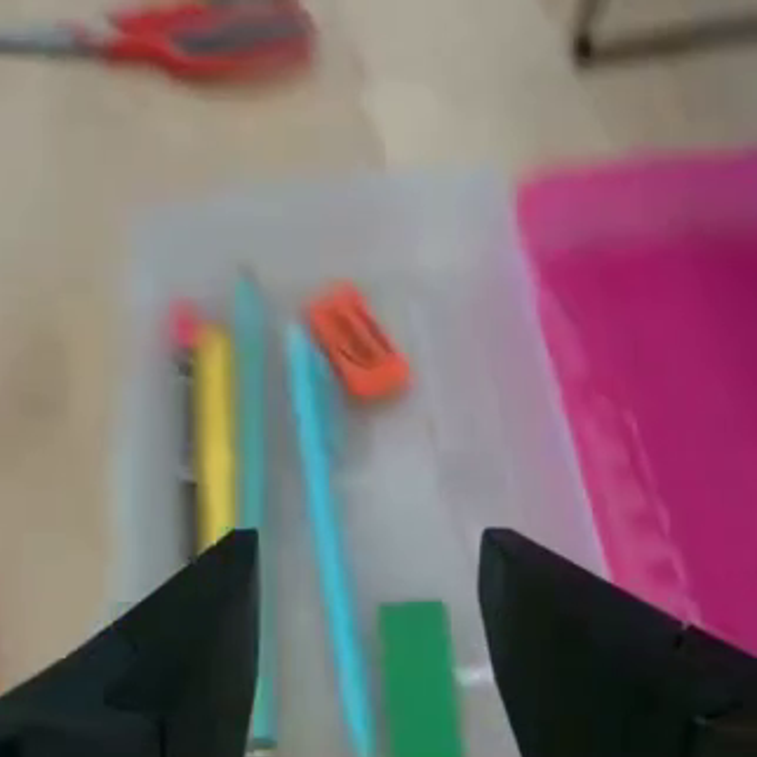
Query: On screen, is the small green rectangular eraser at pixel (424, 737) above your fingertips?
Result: no
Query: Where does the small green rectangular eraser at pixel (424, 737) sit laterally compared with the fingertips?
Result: right 2.5 cm
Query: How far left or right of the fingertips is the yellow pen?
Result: left 3.9 cm
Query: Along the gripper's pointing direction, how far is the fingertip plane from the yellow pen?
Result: 16.7 cm
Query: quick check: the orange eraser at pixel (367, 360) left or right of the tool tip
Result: right
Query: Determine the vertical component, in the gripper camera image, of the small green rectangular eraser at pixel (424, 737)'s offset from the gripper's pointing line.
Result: down 9.9 cm
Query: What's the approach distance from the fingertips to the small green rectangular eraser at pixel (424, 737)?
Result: 7.1 cm
